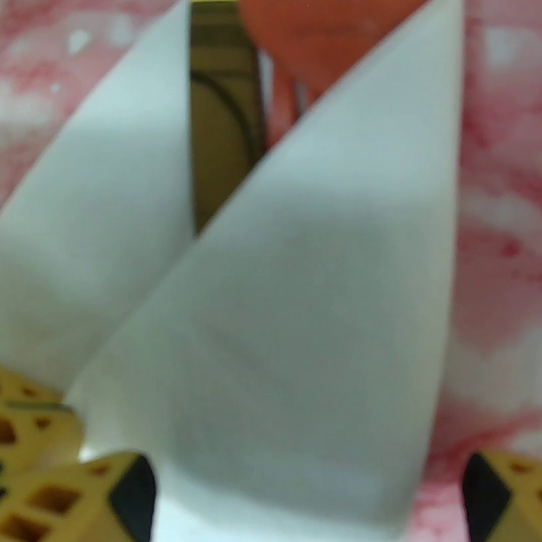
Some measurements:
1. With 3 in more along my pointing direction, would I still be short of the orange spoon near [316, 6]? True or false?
False
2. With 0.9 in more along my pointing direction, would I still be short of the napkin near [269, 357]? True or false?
False
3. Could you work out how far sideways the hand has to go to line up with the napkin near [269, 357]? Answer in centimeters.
1.0 cm left, approximately.
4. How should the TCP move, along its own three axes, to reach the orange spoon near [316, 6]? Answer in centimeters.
Move 0.1 cm left, 9.4 cm up and 2.9 cm forward.
